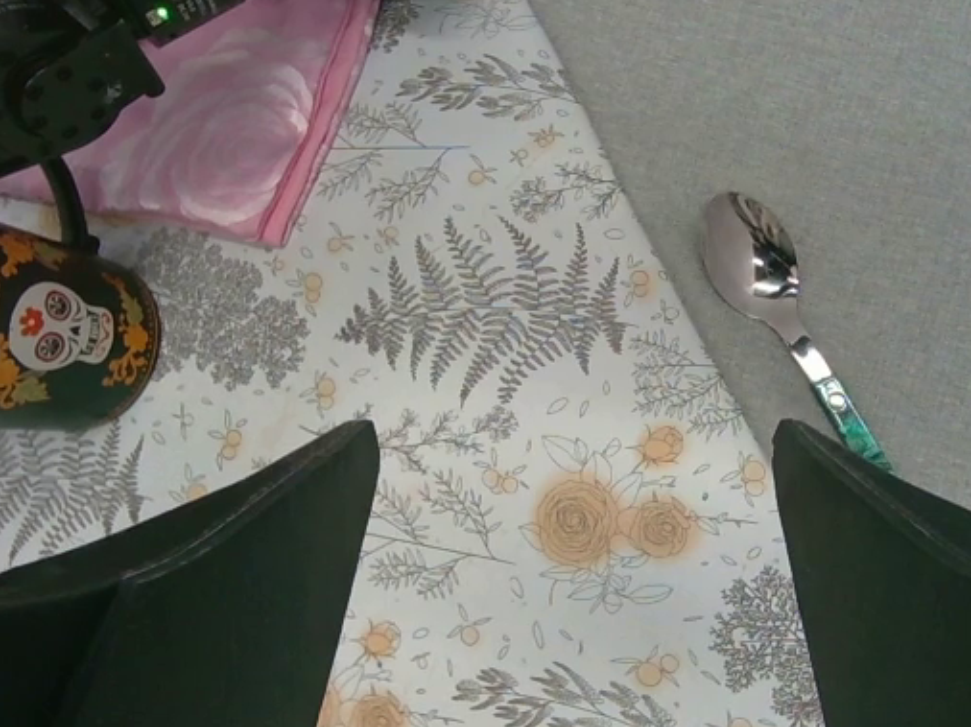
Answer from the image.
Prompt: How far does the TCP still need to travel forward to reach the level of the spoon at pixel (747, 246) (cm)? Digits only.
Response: 17.6

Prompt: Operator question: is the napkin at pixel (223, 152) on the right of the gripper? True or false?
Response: False

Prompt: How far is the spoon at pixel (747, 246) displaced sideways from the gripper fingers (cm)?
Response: 7.7 right

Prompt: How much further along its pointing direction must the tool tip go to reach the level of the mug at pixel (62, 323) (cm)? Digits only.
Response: 16.3

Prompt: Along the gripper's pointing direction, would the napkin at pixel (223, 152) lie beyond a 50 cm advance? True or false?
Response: False

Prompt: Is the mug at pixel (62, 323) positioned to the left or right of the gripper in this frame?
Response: left

